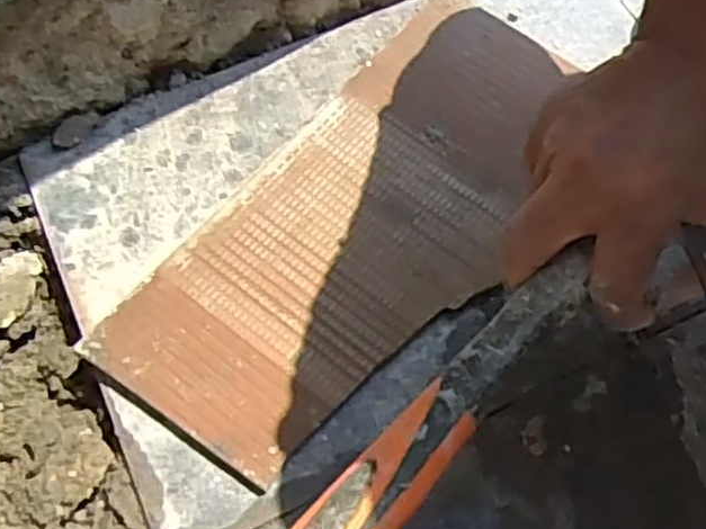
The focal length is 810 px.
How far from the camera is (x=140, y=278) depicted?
1.446 ft

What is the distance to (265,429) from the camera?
40.0 cm

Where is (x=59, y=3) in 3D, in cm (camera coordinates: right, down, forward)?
(-15.4, -13.6, 42.0)

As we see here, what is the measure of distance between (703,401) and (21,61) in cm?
40.6

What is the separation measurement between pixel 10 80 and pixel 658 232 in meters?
0.343

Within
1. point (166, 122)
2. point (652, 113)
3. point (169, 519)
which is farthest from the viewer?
point (166, 122)

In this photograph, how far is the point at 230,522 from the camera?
39.0 centimetres

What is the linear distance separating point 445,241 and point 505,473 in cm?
12.6

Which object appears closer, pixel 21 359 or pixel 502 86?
pixel 21 359

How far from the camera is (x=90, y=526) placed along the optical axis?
40.8cm

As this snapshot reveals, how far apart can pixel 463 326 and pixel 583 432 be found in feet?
0.264

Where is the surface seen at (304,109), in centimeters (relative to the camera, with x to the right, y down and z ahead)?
(-3.0, -9.5, 49.7)

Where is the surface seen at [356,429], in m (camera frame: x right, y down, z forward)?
(0.002, 0.082, 0.412)

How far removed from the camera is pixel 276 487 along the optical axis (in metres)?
0.396

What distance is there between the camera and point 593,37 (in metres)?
0.535

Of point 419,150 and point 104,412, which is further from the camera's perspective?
point 419,150

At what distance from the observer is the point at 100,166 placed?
47.4 cm

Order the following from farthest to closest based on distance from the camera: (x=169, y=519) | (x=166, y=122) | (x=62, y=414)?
1. (x=166, y=122)
2. (x=62, y=414)
3. (x=169, y=519)

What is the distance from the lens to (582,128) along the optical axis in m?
0.317

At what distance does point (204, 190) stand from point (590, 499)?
264 mm

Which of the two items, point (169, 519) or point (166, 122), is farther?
point (166, 122)

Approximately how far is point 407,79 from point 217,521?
0.278 m

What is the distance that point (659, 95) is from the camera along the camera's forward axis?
318 mm
